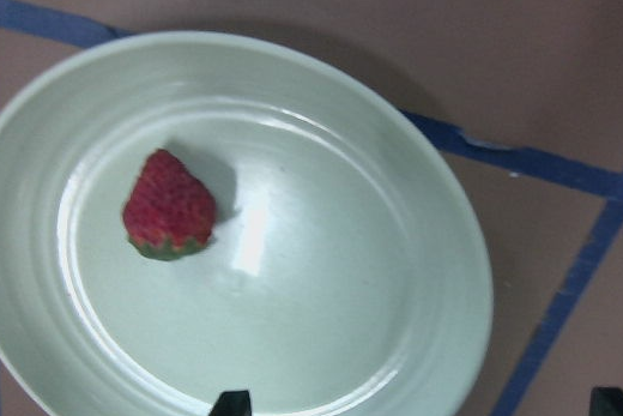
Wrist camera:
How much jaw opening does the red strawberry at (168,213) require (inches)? 1.1 in
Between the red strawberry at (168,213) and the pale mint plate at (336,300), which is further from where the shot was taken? the pale mint plate
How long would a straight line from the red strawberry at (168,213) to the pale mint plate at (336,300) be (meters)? 0.072 m
